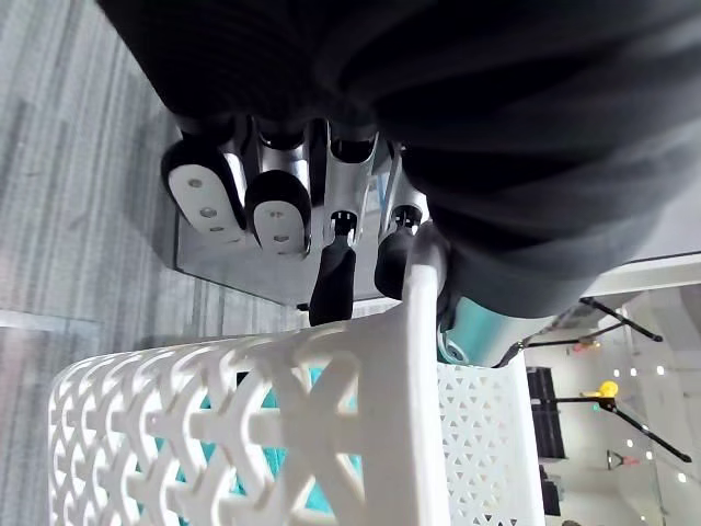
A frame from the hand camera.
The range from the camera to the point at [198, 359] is 5 inches.
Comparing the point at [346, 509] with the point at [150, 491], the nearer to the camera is the point at [346, 509].
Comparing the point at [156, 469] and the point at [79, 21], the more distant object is the point at [79, 21].
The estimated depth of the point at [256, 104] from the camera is 3 inches.
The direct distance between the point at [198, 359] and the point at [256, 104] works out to 3 inches.
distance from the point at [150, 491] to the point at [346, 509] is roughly 4 inches
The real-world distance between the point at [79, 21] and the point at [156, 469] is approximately 36 inches.
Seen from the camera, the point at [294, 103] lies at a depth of 3 inches.
